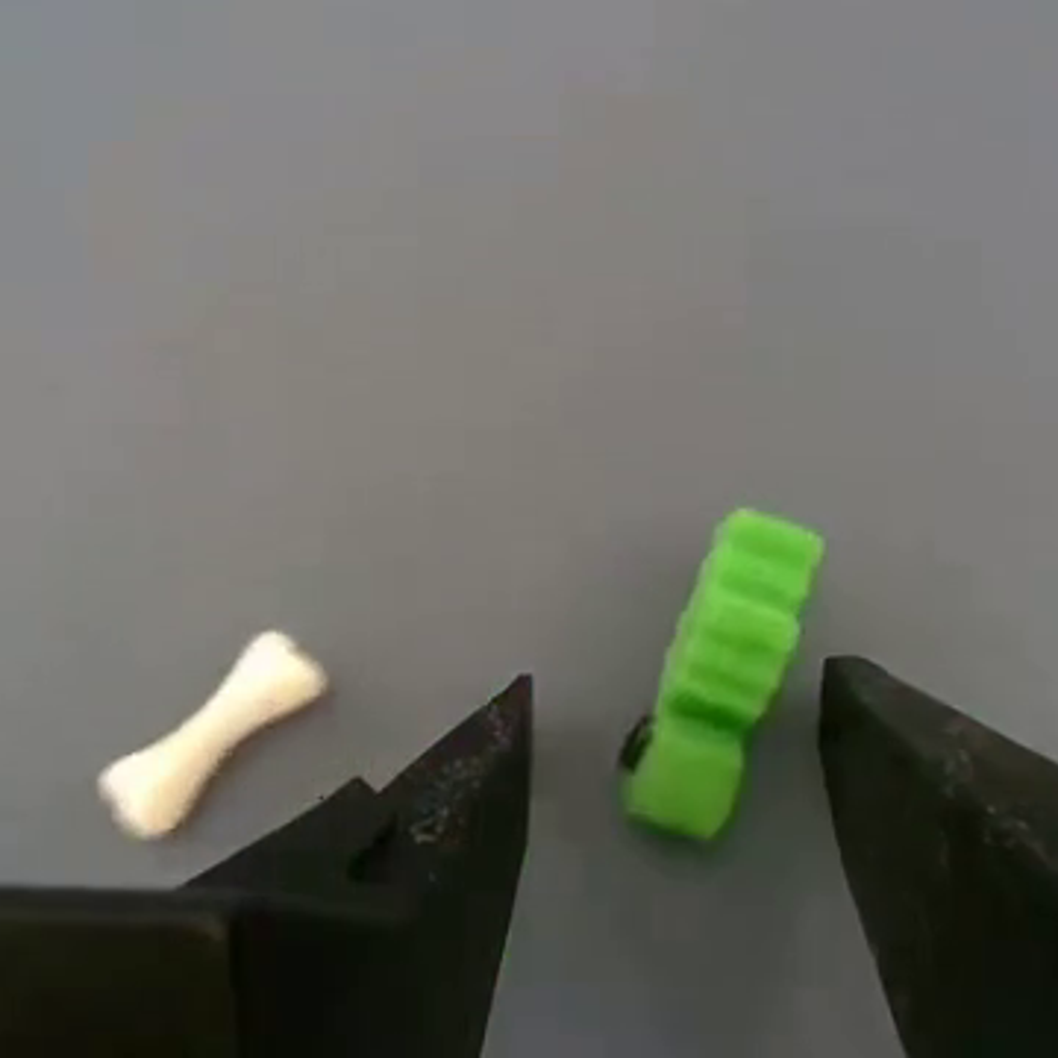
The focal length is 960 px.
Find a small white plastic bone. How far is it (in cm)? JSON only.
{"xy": [157, 780], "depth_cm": 10.1}
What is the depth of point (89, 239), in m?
0.132
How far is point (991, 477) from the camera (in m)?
0.125
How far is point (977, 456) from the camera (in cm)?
12.6
